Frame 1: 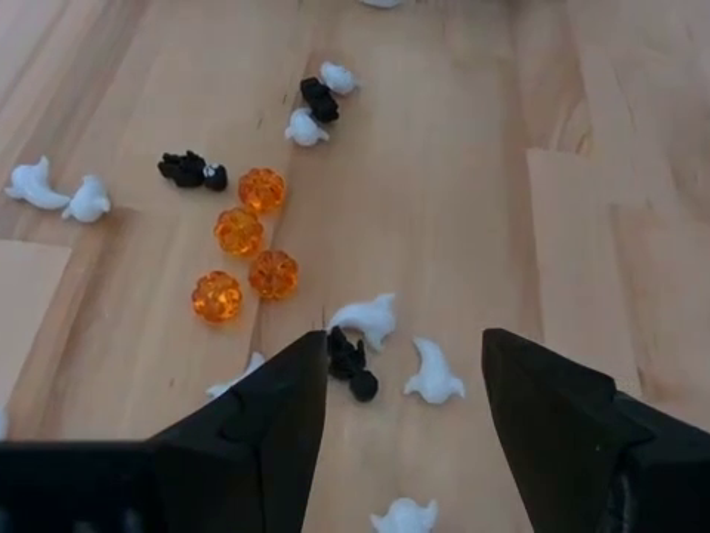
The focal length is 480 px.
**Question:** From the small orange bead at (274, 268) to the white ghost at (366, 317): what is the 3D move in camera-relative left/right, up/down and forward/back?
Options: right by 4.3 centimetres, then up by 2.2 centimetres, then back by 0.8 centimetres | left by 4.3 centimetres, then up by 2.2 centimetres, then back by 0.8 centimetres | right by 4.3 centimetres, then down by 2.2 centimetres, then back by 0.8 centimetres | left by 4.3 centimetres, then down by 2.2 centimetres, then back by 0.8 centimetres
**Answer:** right by 4.3 centimetres, then down by 2.2 centimetres, then back by 0.8 centimetres

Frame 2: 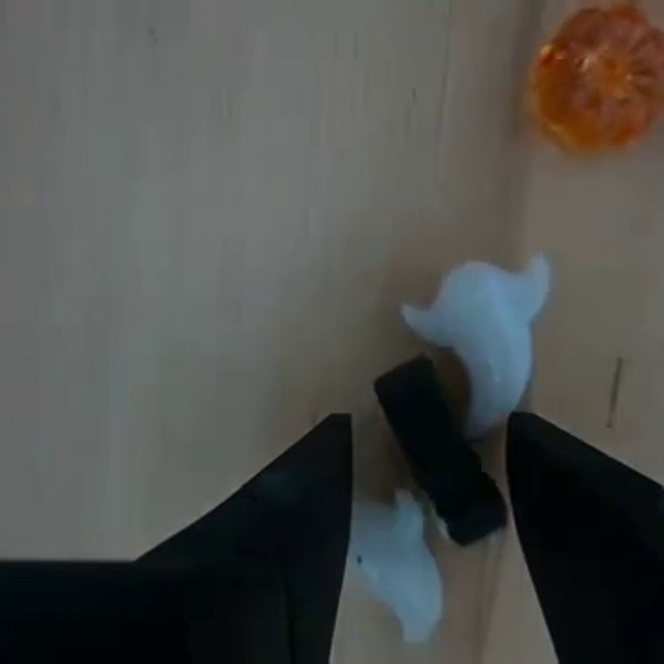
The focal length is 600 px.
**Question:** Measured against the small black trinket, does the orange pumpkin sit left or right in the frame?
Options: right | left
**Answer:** right

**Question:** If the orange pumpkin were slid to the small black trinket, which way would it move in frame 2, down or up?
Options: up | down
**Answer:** down

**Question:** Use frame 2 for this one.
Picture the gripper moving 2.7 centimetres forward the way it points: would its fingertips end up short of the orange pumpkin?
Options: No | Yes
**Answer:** No

